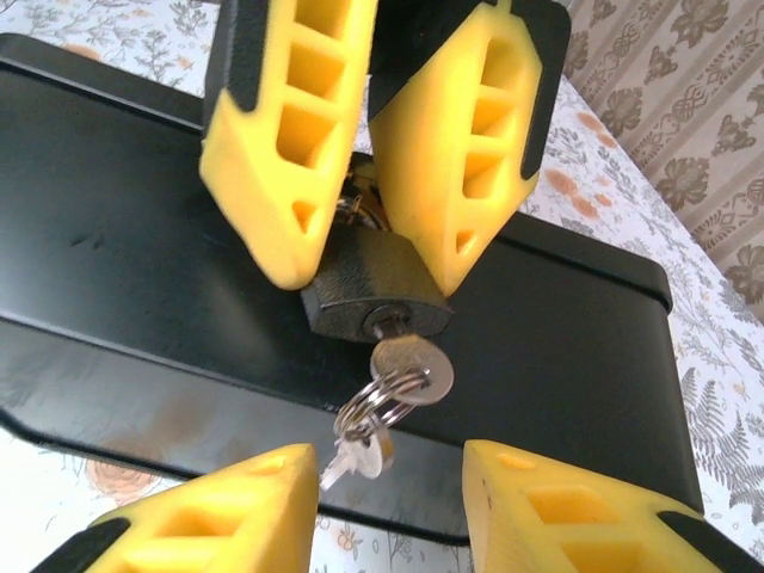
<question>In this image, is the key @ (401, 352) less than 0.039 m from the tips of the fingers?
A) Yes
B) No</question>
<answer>A</answer>
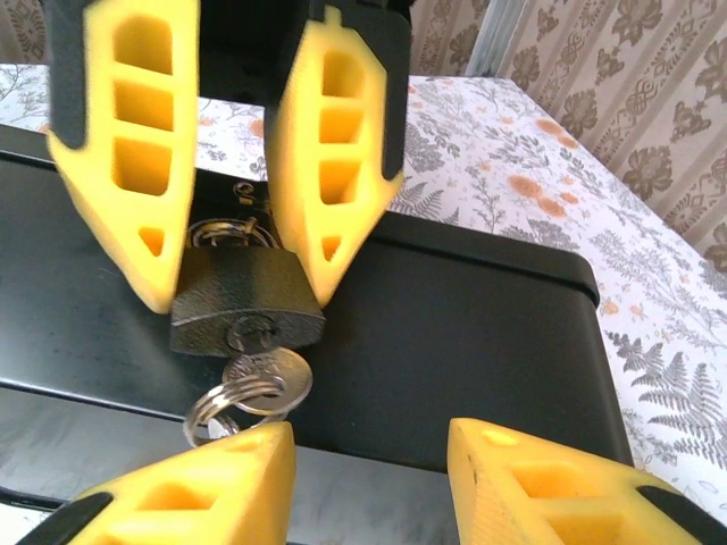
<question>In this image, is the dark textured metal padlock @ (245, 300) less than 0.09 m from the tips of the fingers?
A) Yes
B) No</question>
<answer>A</answer>
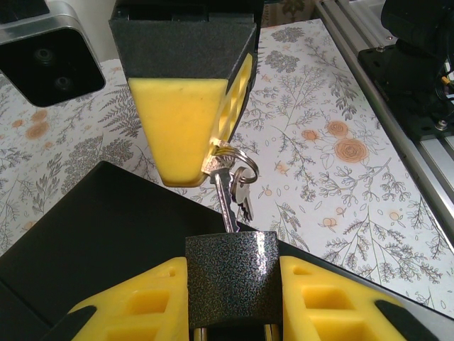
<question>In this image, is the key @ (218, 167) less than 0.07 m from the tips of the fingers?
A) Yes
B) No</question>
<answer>A</answer>
